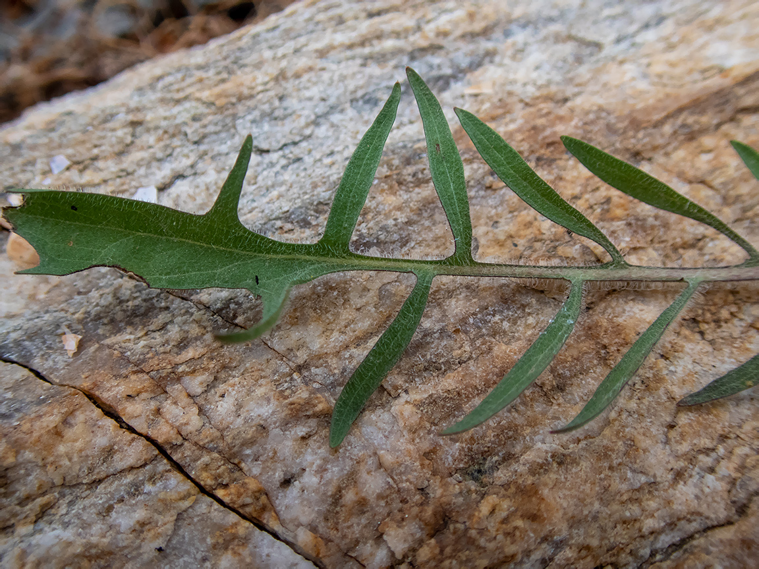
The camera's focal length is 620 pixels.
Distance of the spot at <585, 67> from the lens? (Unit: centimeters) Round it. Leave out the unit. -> 9
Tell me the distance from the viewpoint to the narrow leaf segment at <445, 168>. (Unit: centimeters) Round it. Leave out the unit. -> 7
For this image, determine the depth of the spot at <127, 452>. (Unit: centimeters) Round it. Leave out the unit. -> 6
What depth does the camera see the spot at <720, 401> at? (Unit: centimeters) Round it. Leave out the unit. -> 7
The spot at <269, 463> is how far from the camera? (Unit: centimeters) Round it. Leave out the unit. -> 6
